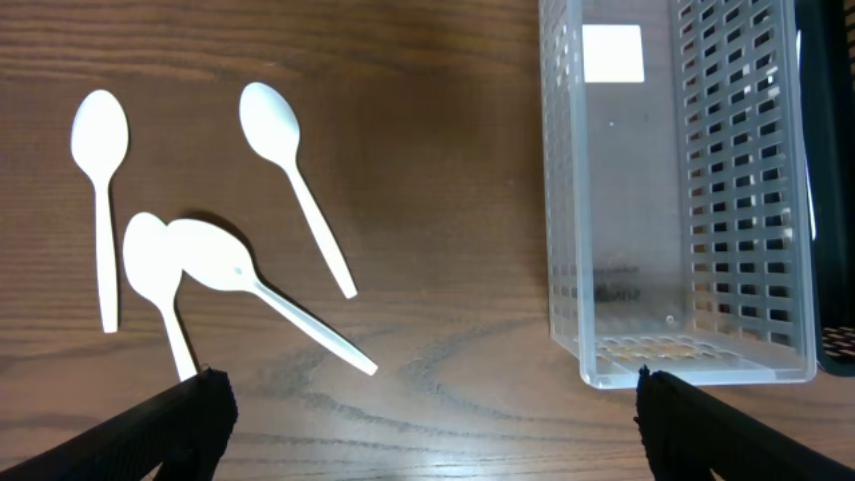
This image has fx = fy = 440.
Q: lateral offset of the white spoon at (99,128) from the end effector's fingertips. Answer in cm. Don't use digits.
Left by twenty-three centimetres.
What's the approach distance from the fingertips to the white spoon at (99,128)? Answer in cm. Don't use digits.
Twenty-three centimetres.
tell me up or down in the wrist image to point at the white spoon at (99,128)
Up.
